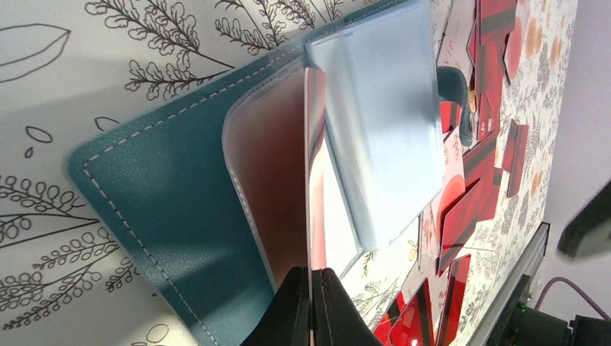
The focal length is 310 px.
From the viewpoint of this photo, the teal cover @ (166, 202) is 8.3 cm away.
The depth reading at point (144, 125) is 7.7 cm.
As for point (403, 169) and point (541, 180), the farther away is point (541, 180).
